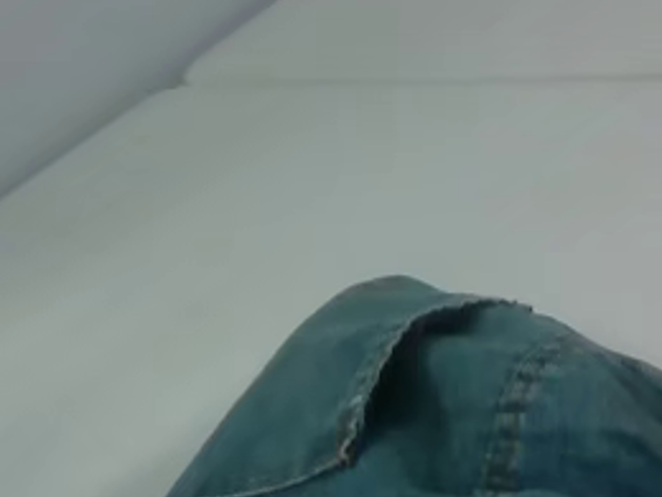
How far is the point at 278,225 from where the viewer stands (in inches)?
28.44

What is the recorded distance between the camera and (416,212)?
2.185 feet

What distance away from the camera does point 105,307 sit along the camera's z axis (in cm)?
73.0

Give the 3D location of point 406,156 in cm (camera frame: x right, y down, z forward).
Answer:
(3.4, -4.2, 72.6)

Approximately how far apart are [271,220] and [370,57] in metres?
0.181

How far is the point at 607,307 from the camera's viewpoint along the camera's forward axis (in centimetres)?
52.6

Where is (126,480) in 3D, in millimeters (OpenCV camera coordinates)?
(-76, 86, 567)

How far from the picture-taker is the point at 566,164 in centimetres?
63.8

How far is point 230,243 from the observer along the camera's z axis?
0.731m

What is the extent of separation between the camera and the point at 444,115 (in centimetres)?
74.9

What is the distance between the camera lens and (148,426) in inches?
23.55

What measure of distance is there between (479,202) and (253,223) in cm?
13.7

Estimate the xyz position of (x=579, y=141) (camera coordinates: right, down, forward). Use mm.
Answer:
(100, -43, 653)

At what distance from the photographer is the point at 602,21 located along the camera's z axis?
0.758 m

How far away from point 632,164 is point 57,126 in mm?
469

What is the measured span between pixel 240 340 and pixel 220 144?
9.96 inches
